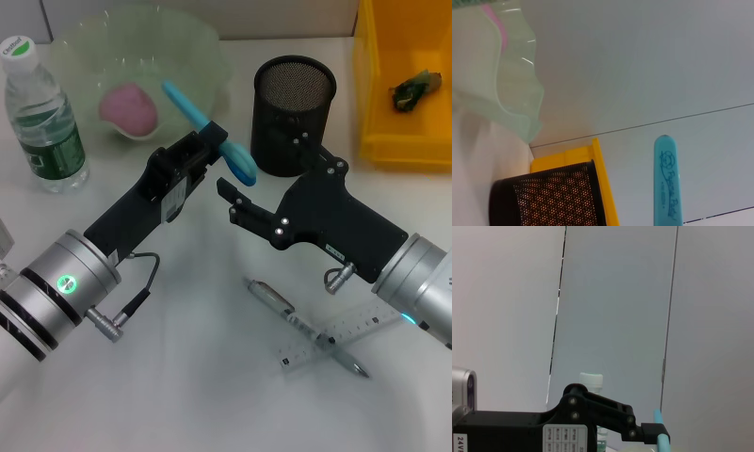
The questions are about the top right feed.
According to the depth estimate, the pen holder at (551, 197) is 27.7cm from the camera.
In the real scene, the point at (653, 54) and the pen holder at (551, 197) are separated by 26.8cm, point to point.
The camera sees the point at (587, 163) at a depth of 29.7cm.
